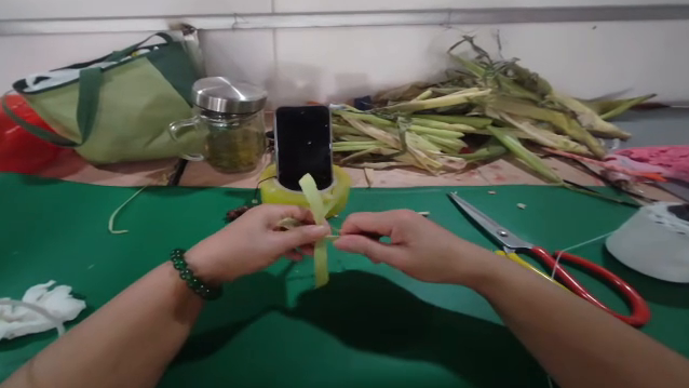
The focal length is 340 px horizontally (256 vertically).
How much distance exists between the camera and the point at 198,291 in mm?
254

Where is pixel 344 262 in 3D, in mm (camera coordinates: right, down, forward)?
(-3, 97, 400)

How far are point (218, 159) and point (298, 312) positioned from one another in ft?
1.04

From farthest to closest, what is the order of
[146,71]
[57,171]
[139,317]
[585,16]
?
[585,16], [57,171], [146,71], [139,317]

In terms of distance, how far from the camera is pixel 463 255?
295 mm

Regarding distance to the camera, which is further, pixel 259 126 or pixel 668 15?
pixel 668 15

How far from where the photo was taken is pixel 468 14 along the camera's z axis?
0.62 meters

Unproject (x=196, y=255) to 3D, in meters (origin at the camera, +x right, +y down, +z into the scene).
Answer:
(-0.112, 0.062, 0.253)

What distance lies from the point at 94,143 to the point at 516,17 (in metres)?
0.81

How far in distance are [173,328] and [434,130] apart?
0.53 meters

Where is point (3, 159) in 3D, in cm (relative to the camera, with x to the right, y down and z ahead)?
(-56.6, -6.9, 46.1)

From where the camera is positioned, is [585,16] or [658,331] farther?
[585,16]

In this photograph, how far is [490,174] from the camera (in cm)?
59.8

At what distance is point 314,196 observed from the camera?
314 mm

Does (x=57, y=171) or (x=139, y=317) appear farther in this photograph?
(x=57, y=171)

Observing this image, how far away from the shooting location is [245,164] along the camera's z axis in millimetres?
512

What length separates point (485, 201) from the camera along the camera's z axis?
521 mm

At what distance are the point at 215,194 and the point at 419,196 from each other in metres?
0.29

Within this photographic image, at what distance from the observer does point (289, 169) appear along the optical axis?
442mm

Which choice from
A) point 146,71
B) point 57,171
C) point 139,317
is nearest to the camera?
point 139,317

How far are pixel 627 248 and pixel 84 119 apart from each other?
0.68m

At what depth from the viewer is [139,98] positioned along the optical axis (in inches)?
16.67

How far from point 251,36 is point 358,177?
0.41 m
